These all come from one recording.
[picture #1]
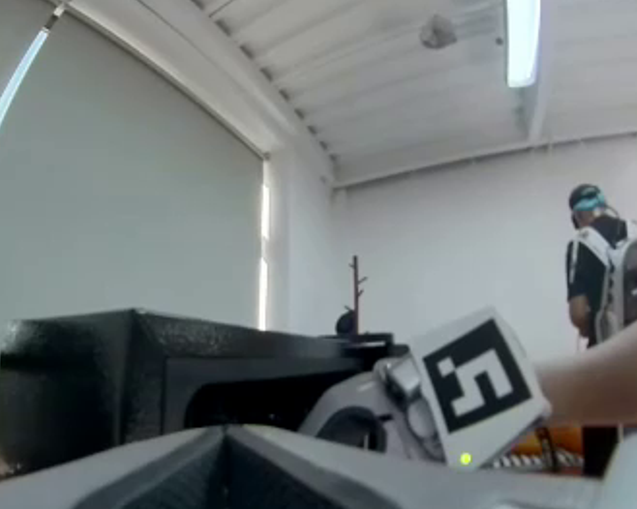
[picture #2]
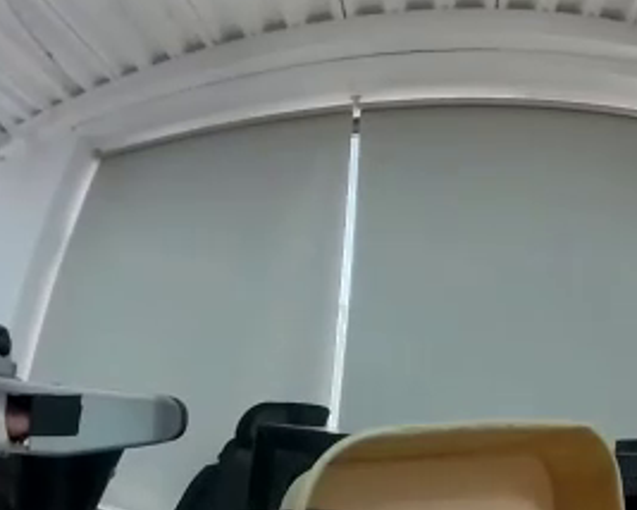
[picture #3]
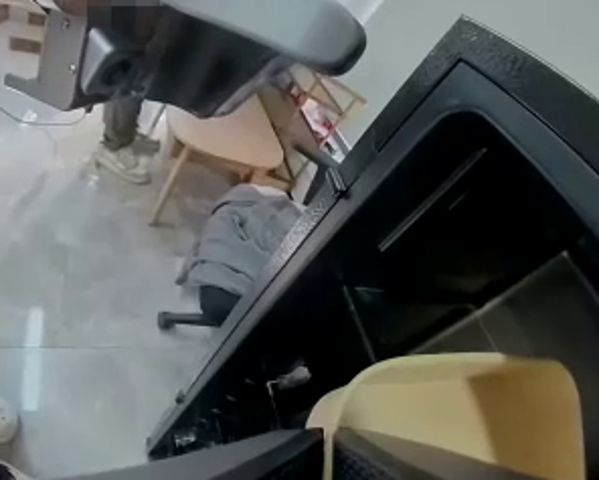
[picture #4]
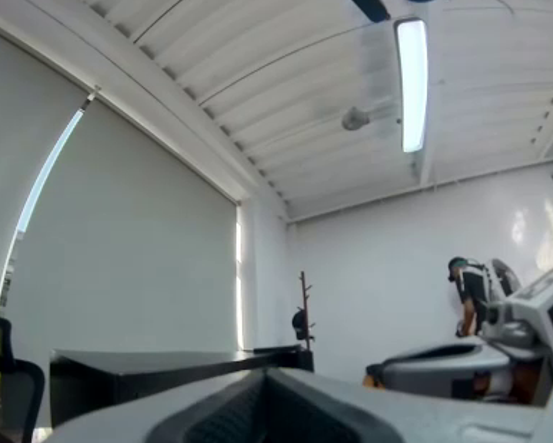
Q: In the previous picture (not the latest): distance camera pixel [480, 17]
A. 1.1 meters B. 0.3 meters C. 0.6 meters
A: A
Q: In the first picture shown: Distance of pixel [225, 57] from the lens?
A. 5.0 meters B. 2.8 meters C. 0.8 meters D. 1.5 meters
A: D
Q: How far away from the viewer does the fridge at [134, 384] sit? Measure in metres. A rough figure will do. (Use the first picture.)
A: 0.1 meters
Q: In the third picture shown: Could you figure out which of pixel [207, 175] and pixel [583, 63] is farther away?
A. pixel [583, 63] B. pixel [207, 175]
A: B
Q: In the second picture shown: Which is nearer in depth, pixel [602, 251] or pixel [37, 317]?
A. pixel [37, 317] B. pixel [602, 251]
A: B
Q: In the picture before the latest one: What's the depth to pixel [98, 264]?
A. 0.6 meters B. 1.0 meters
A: B
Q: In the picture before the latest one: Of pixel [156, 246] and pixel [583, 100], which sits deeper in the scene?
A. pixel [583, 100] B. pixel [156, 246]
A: B
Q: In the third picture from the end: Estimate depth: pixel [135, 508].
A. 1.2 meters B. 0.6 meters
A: A
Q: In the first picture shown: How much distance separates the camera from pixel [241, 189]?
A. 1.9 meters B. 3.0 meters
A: A
